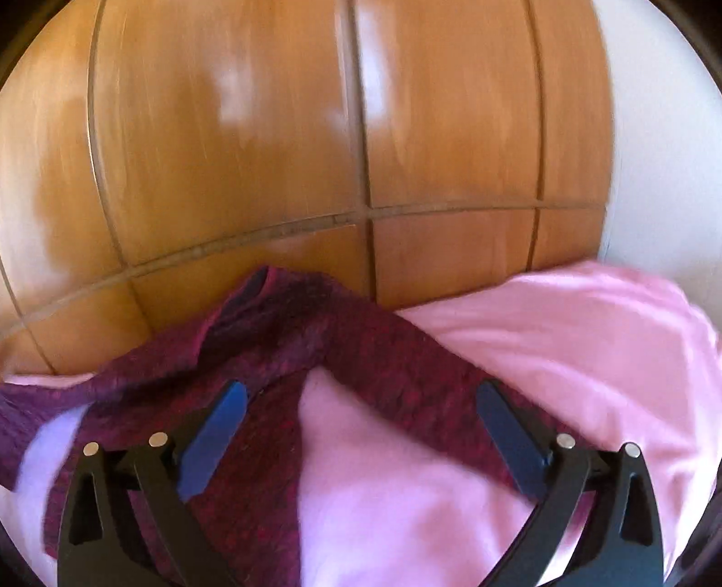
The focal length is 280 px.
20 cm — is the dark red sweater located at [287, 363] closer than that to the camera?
No

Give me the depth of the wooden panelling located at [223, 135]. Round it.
By my estimate, the wooden panelling located at [223, 135] is 29 cm from the camera.

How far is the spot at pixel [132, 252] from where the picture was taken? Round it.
Along the camera's viewing axis, the spot at pixel [132, 252] is 32 cm out.

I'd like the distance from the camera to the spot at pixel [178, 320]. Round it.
The picture puts the spot at pixel [178, 320] at a depth of 41 cm.

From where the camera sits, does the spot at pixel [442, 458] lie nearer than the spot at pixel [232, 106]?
Yes

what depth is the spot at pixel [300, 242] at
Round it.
From the viewpoint of this photo, the spot at pixel [300, 242] is 41 cm away.

